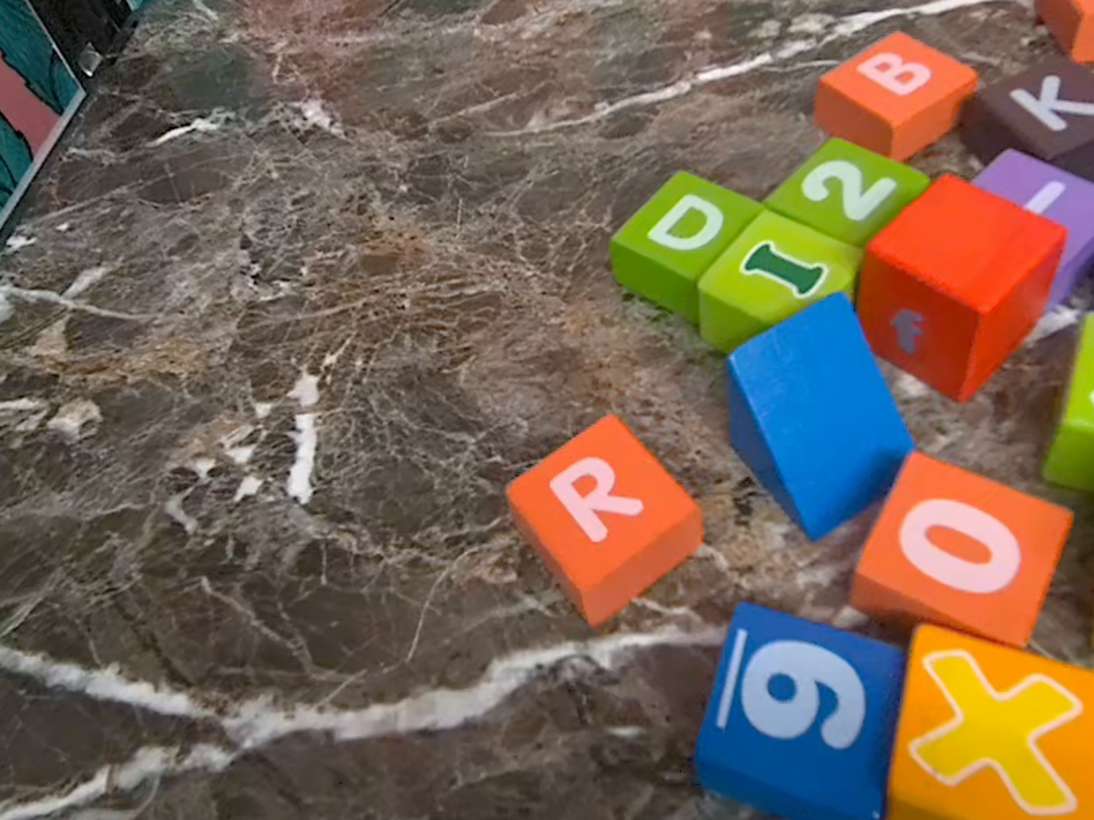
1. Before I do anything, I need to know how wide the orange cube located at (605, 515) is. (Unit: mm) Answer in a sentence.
The estimated width of the orange cube located at (605, 515) is 30 mm.
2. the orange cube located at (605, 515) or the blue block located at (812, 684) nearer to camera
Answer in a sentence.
Comparing the orange cube located at (605, 515) with the blue block located at (812, 684), the nearer to the camera is the blue block.
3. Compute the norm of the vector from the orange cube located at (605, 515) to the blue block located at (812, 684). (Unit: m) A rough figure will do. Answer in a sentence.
The direct distance between the orange cube located at (605, 515) and the blue block located at (812, 684) works out to 0.05 m.
